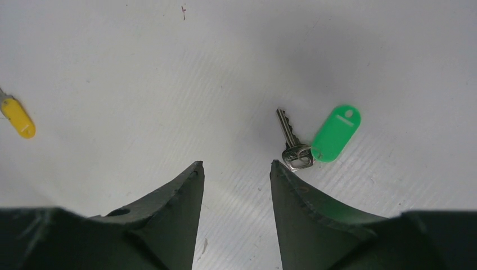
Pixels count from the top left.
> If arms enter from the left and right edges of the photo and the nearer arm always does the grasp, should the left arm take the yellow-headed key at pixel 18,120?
yes
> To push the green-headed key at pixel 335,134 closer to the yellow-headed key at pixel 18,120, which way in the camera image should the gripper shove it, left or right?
left
